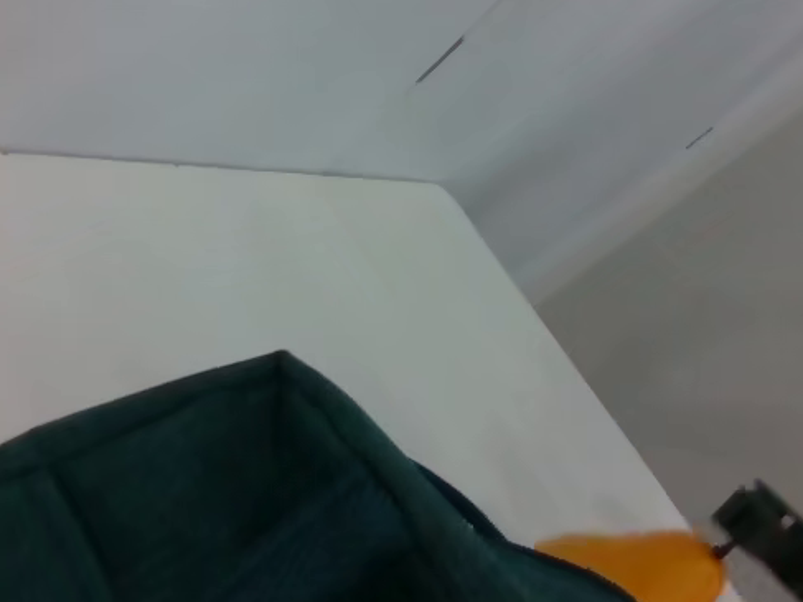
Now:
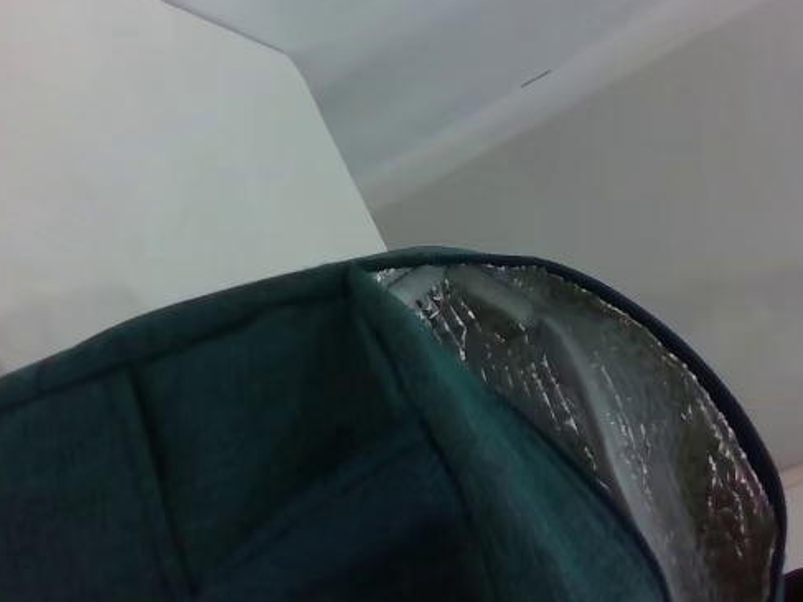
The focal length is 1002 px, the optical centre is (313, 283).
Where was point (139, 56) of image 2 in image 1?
[301, 231]
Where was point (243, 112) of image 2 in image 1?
[400, 251]
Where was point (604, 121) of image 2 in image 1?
[783, 162]
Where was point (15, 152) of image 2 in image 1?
[209, 346]
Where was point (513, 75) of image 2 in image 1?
[671, 142]
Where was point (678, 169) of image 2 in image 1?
out of view
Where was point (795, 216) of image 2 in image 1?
out of view
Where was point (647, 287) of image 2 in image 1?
out of view
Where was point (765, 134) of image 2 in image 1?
out of view
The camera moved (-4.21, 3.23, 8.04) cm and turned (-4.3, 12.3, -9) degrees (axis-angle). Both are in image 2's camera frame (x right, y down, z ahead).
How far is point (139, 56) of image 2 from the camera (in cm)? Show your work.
Match in image 1: (301, 231)
Lens distortion: small
Corrected for the turn = (301, 231) rotated by (4.3, -12.3, 9) degrees = (97, 134)
Parallax in y = 134 - 56 = 78 px
Pixels from centre = 134 - 283 = -149 px
Depth = (focal length * move down - pixels from centre * move ahead) / parallax = (1002 * 3.23 - (-149) * 8.04) / 78 = (3236.46 - (-1197.96)) / 78 = 4434.42 / 78 = 56.9 cm
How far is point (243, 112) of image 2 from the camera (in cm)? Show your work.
Match in image 1: (400, 251)
Lens distortion: small
Corrected for the turn = (400, 251) rotated by (4.3, -12.3, 9) degrees = (195, 172)
Parallax in y = 172 - 112 = 60 px
Pixels from centre = 172 - 283 = -111 px
Depth = (focal length * move down - pixels from centre * move ahead) / parallax = (1002 * 3.23 - (-111) * 8.04) / 60 = (3236.46 - (-892.44)) / 60 = 4128.9 / 60 = 68.8 cm
